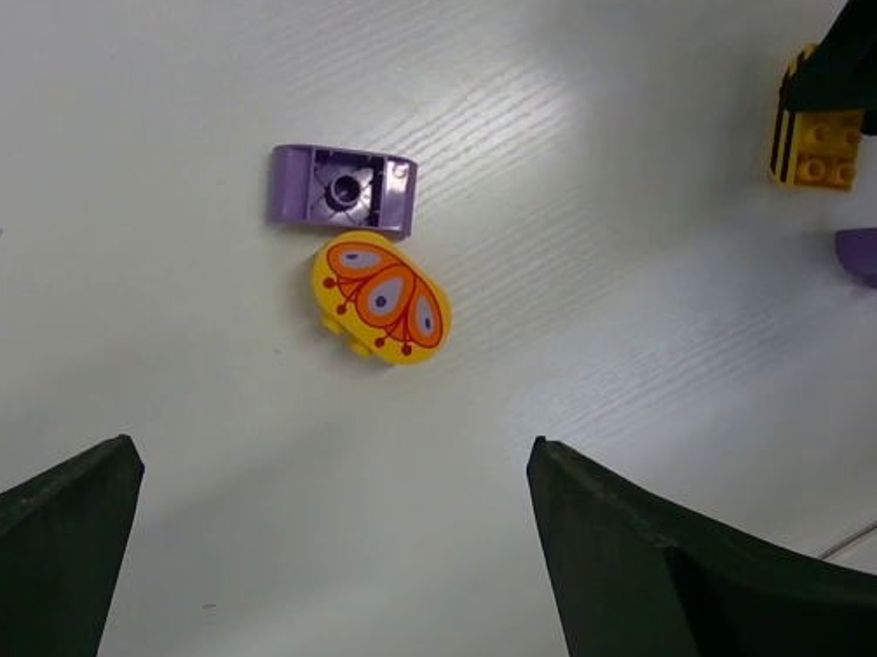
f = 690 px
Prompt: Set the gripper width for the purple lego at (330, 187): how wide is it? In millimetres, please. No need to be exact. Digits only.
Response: 32

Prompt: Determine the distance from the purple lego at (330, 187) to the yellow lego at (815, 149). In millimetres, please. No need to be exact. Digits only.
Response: 226

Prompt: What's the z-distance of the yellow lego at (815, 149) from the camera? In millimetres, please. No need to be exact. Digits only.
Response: 312

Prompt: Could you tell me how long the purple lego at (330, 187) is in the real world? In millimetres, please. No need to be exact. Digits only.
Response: 61

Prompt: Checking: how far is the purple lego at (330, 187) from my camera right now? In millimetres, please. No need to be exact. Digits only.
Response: 283

